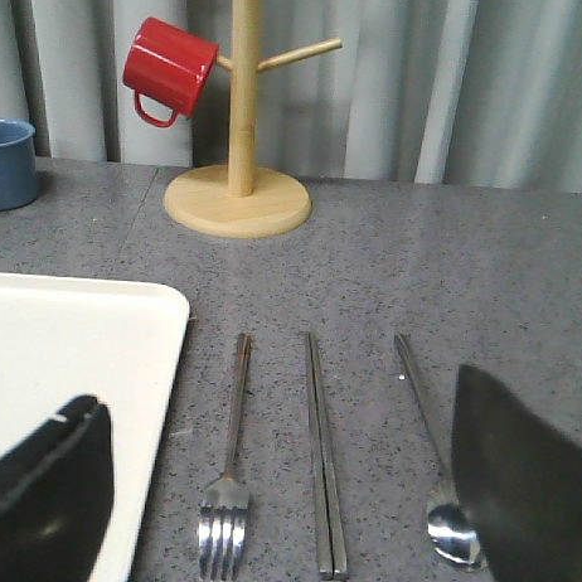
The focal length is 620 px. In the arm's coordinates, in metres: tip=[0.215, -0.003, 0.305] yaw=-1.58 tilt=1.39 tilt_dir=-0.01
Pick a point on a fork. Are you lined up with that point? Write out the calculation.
Fork: pixel (223, 507)
Where the gripper would land if lowered vertically: below the picture
Gap right in the picture ≈ -0.029 m
Gap up in the picture ≈ 0.135 m
Picture right, in the arm's axes = (cos(yaw), sin(yaw)) = (cos(-1.58), sin(-1.58)) = (-0.009, -1.000)
Picture up, in the arm's axes = (-sin(yaw), cos(yaw)) = (1.000, -0.009)
Move = gap right × picture right + gap up × picture up = -0.029 × (-0.009, -1.000) + 0.135 × (1.000, -0.009) = (0.135, 0.028) m
Target = tip + move = (0.215, -0.003) + (0.135, 0.028) = (0.350, 0.025) m
Distance to move = √(0.135² + 0.028²) = 0.138 m
Lined up (within 0.02 m)? 0.138 ≥ 0.02, so no
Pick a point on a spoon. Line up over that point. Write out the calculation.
Spoon: pixel (452, 537)
Where the gripper would land if lowered vertically: below the picture
Gap right in the picture ≈ 0.090 m
Gap up in the picture ≈ 0.123 m
Picture right, in the arm's axes = (cos(yaw), sin(yaw)) = (cos(-1.58), sin(-1.58)) = (-0.009, -1.000)
Picture up, in the arm's axes = (-sin(yaw), cos(yaw)) = (1.000, -0.009)
Move = gap right × picture right + gap up × picture up = 0.090 × (-0.009, -1.000) + 0.123 × (1.000, -0.009) = (0.122, -0.091) m
Target = tip + move = (0.215, -0.003) + (0.122, -0.091) = (0.337, -0.094) m
Distance to move = √(0.122² + (-0.091)²) = 0.152 m
Lined up already (within 0.02 m)? 0.152 ≥ 0.02, so no
